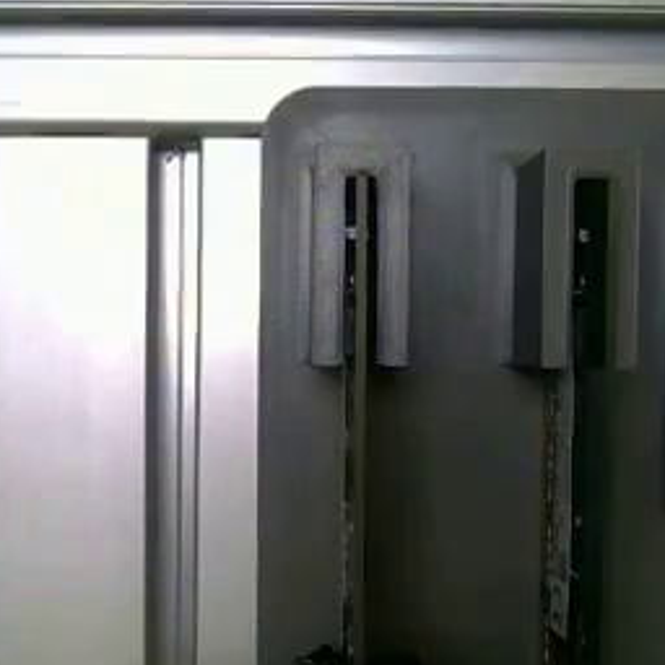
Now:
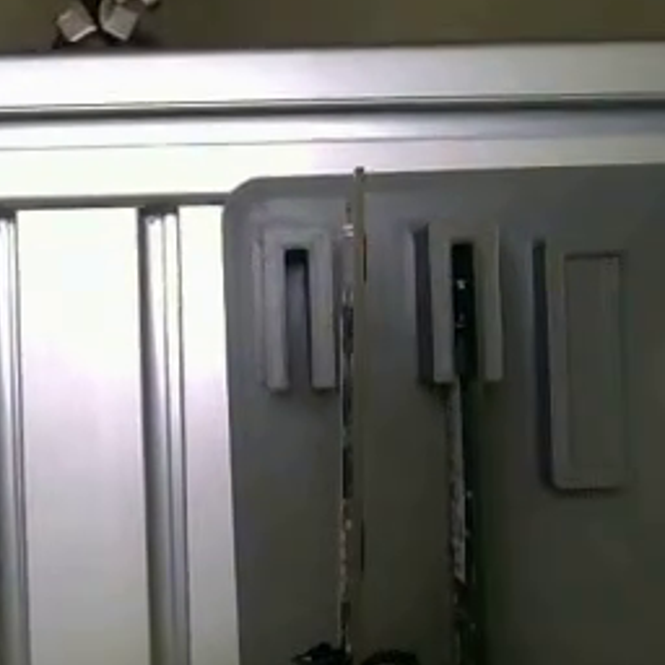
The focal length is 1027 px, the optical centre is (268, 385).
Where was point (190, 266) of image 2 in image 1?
[215, 216]
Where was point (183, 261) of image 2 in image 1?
[205, 210]
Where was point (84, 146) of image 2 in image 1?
[83, 49]
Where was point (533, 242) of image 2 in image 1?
out of view
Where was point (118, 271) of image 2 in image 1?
[122, 213]
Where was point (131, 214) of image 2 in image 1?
[140, 147]
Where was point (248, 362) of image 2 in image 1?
[288, 326]
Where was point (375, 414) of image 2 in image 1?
[454, 411]
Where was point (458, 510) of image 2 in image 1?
[562, 544]
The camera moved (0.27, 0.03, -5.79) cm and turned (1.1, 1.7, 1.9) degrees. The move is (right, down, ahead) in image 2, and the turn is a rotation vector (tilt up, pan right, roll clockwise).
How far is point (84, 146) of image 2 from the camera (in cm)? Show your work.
Same point in image 1: (83, 49)
Lens distortion: small
With the camera's turn undone = (83, 49) rotated by (-1.1, -1.7, -1.9) degrees = (42, 76)
Shift in y = 76 - 146 = -70 px
Pixels from centre = 76 - 385 = -309 px
Depth = (focal length × move down - pixels from centre × move ahead) / shift = (1027 × 0.03 - (-309) × (-5.79)) / (-70) = (30.81 - 1789.11) / (-70) = -1758.3 / (-70) = 25.1 cm
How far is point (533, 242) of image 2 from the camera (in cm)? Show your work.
Same point in image 1: out of view, so can't triangulate
Depth by eye ≈ 23.5 cm
